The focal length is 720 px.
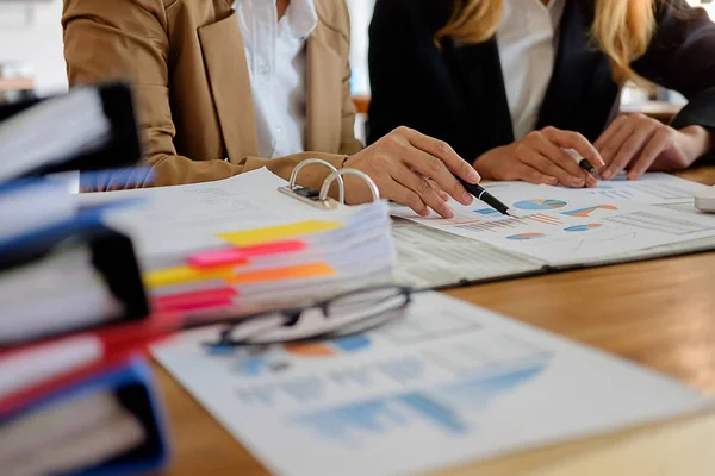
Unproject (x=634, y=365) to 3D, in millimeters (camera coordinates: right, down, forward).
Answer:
(141, 65, 367)

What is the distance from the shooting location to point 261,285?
1.45 ft

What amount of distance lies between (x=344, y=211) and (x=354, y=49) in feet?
15.2

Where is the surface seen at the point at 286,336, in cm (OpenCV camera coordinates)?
(-4, 5, 40)

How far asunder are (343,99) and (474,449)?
47.5 inches

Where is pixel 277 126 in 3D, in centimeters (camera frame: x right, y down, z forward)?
(-14, -19, 125)

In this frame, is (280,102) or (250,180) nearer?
(250,180)

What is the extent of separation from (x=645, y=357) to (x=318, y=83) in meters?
1.00

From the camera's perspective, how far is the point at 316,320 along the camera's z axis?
0.42 meters

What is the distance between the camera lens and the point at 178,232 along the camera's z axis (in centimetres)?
48

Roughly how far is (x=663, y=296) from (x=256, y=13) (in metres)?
0.90

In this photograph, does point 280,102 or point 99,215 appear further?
point 280,102

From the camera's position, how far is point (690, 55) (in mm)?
1340

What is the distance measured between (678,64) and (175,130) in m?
0.93

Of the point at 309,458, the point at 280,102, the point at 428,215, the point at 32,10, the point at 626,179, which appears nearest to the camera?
the point at 309,458

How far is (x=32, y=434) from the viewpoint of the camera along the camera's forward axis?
0.25 meters

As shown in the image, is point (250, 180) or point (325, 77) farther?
point (325, 77)

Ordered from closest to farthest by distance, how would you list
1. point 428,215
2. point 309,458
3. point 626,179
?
point 309,458 → point 428,215 → point 626,179

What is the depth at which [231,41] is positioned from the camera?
113 cm

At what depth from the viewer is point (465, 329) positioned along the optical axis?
0.42m

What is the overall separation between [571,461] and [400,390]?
0.09 meters

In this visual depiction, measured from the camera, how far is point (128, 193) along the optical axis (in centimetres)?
68

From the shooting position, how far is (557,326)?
43 centimetres
